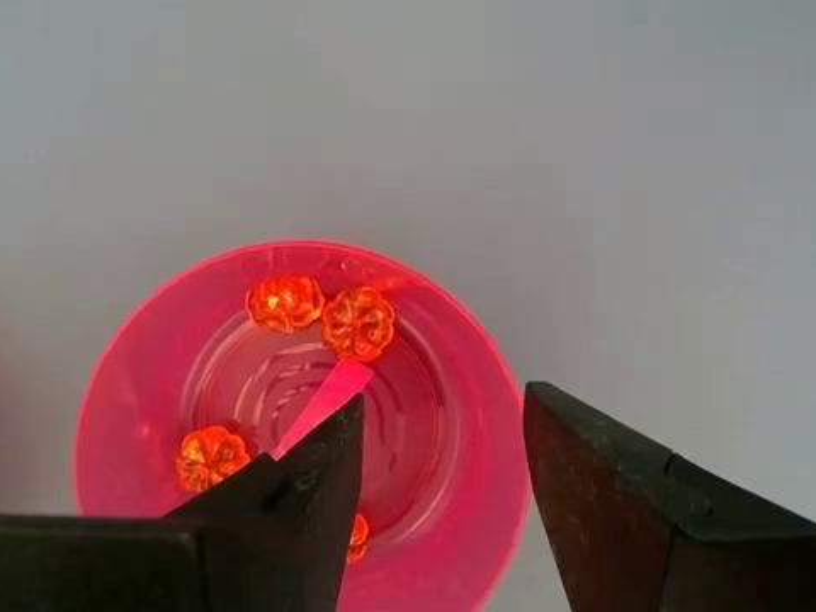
**Tell me the distance from the camera to the pink bowl. Give it in metres. Format: JSON**
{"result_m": 0.18}

**would the orange bead near (286, 300) be more than 0.04 m across
Format: JSON**
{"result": false}

